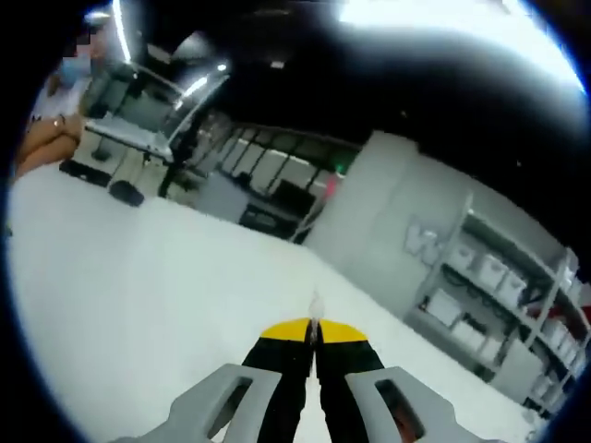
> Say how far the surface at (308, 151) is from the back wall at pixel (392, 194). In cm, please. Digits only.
206.7
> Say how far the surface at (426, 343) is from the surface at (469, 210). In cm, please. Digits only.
157.2
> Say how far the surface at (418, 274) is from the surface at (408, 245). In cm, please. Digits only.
40.9
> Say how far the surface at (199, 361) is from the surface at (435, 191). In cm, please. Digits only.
290.2
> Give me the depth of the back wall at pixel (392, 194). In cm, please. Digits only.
248.9
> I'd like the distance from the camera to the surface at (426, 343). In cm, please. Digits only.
61.3
